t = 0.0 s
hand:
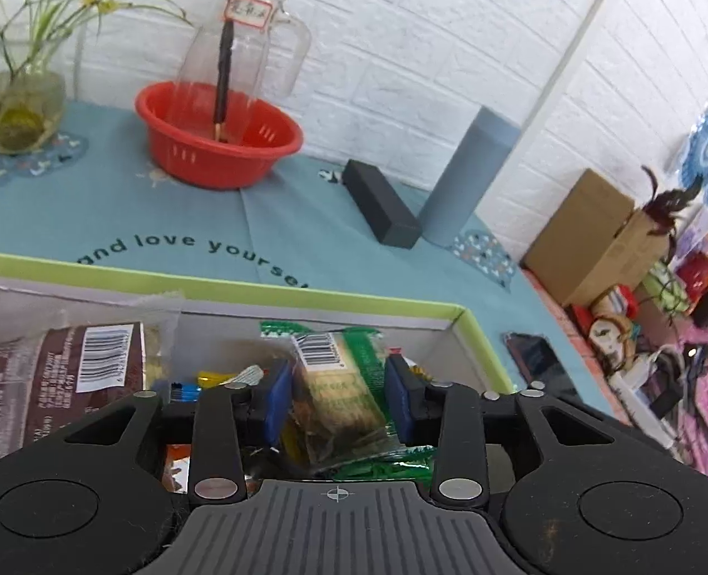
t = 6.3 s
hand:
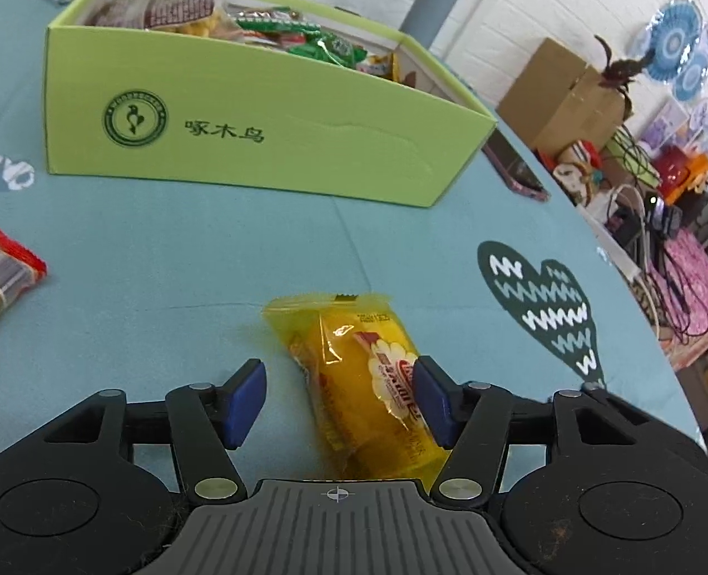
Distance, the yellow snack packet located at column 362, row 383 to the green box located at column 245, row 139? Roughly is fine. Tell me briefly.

Roughly 0.15 metres.

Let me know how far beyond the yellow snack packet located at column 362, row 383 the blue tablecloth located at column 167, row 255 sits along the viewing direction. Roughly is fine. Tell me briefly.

Around 0.05 metres deeper.

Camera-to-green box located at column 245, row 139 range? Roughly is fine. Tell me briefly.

The depth is 0.22 metres.

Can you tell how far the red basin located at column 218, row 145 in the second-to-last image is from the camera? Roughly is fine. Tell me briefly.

Estimated at 0.34 metres.

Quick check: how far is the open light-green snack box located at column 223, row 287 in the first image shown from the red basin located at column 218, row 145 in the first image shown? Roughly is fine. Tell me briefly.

Estimated: 0.20 metres.

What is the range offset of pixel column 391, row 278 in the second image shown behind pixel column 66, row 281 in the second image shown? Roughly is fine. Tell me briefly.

Depth difference is 0.10 metres.

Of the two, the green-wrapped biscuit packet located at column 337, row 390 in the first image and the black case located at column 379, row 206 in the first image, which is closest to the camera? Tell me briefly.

the green-wrapped biscuit packet

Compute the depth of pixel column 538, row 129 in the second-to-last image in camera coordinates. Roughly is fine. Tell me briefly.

Around 0.63 metres.

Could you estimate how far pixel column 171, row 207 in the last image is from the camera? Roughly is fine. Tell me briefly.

Roughly 0.21 metres from the viewpoint.

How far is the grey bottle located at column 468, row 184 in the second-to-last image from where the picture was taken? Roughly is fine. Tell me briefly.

Looks like 0.48 metres.

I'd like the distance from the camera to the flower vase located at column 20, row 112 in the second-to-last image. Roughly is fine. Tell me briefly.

Roughly 0.28 metres.

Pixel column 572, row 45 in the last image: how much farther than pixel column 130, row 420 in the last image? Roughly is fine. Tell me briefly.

0.71 metres.

